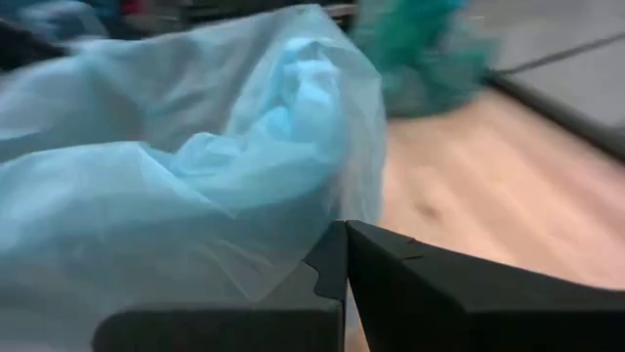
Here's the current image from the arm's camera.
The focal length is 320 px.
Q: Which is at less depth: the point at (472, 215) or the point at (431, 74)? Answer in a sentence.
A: The point at (472, 215) is the nearer one.
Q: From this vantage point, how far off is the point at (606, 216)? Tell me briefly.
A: Depth: 32.0 cm.
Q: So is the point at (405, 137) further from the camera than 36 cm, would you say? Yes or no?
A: Yes
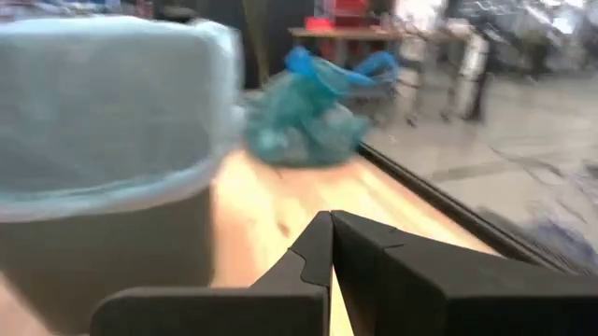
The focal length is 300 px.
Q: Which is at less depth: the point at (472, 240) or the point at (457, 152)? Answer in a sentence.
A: The point at (472, 240) is the nearer one.
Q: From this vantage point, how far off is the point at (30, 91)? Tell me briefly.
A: Depth: 16.3 cm.
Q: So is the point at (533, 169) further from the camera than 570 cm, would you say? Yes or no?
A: No
